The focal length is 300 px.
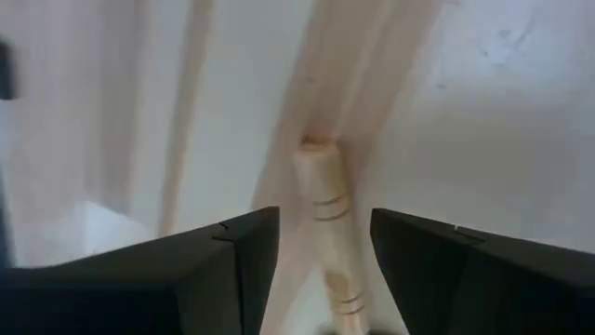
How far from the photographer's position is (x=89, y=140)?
0.476ft

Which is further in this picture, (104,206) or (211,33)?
(104,206)

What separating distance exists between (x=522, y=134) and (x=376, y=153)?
48 mm

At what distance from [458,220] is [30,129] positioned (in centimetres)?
20.5

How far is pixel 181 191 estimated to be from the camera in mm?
146

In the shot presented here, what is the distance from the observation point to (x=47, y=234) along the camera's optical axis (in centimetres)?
18.5

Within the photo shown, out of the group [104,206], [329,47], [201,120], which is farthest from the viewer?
[104,206]

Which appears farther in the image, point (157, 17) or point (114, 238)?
point (114, 238)

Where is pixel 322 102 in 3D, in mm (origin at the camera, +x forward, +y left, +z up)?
(112, -9, 25)

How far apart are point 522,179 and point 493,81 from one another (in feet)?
0.124

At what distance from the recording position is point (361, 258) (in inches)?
5.29

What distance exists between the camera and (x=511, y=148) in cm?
10.4

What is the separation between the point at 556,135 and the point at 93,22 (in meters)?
0.174

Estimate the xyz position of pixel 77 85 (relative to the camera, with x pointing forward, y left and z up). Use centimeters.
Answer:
(13.3, 9.8, 3.7)

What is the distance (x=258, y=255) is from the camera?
0.242ft

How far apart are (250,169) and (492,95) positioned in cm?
9.4

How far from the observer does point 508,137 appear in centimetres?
10.3

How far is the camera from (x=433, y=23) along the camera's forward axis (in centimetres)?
9.4

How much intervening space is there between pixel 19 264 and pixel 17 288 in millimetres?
242

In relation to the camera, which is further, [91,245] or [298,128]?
[91,245]

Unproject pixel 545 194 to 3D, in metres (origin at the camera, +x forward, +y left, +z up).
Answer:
(0.108, -0.089, -0.009)

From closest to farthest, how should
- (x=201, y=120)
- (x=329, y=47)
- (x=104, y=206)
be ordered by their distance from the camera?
(x=329, y=47), (x=201, y=120), (x=104, y=206)

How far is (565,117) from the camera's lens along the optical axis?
97 millimetres
